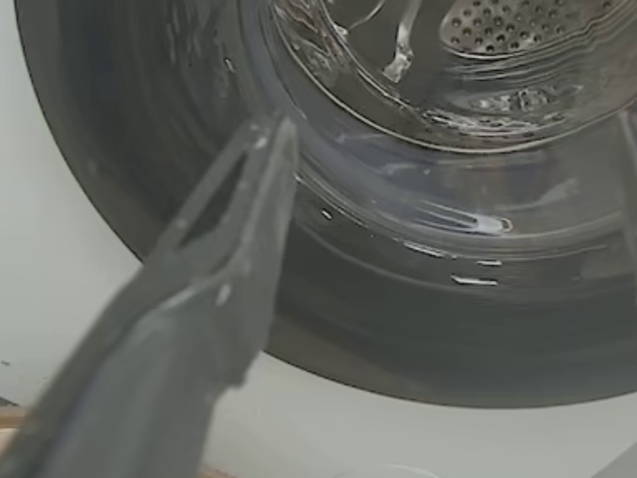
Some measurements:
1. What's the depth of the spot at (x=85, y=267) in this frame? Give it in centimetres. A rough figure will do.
The spot at (x=85, y=267) appears at a camera distance of 58cm.
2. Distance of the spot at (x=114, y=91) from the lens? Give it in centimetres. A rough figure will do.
From the viewpoint of this photo, the spot at (x=114, y=91) is 46cm away.
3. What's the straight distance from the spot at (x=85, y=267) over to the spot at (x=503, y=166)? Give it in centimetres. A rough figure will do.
Measured point to point, the spot at (x=85, y=267) and the spot at (x=503, y=166) are 28cm apart.
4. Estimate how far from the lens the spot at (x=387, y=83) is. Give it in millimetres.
Relative to the camera, the spot at (x=387, y=83) sits at a depth of 526mm.
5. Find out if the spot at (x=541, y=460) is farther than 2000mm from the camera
No.
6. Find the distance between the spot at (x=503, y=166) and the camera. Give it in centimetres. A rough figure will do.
The distance from the camera to the spot at (x=503, y=166) is 54cm.
